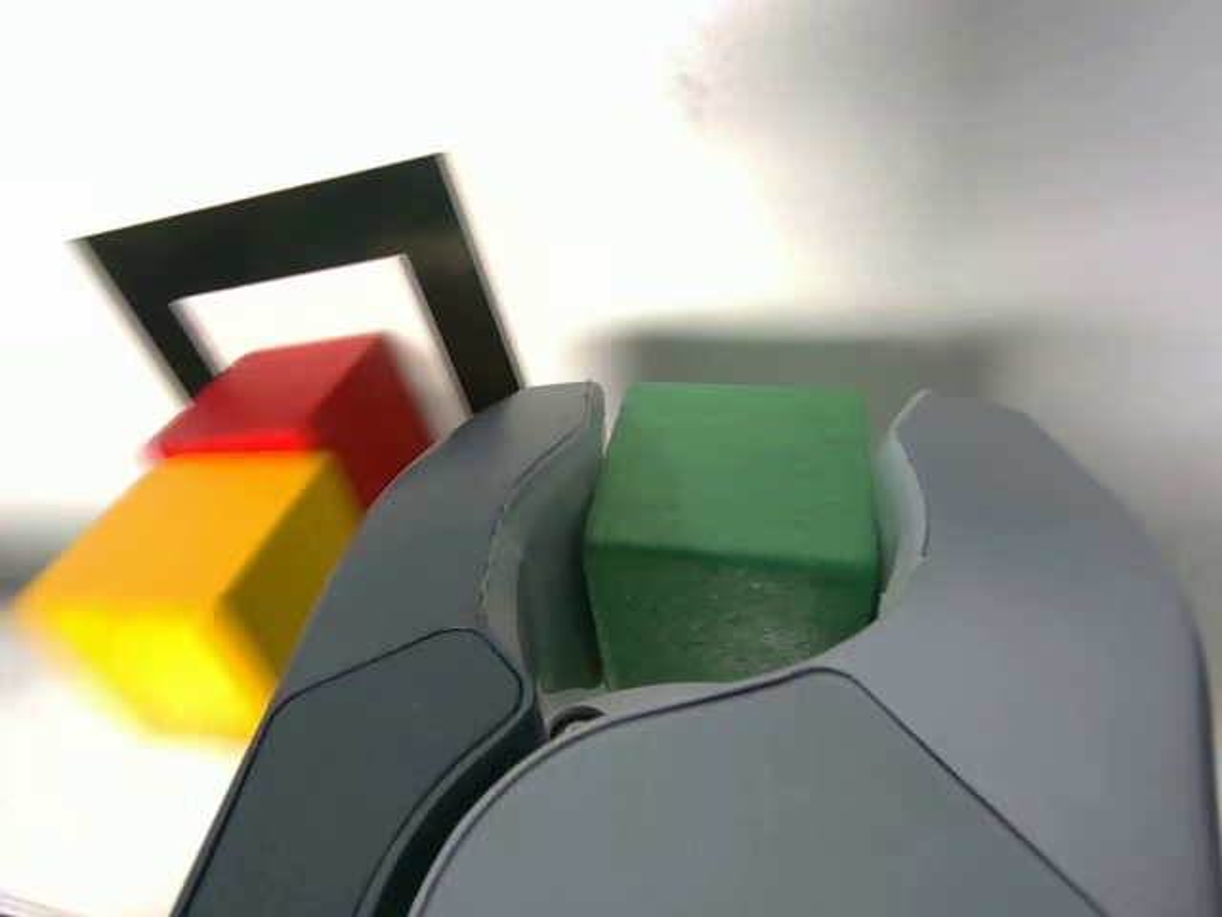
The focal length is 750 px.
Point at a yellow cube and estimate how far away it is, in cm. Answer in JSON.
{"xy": [189, 581], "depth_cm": 11.9}
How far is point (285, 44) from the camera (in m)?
0.137
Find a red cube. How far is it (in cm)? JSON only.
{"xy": [308, 405], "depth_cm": 14.9}
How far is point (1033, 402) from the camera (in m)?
0.153
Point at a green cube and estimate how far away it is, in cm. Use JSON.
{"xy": [734, 526], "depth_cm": 10.5}
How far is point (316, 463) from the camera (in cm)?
14.2
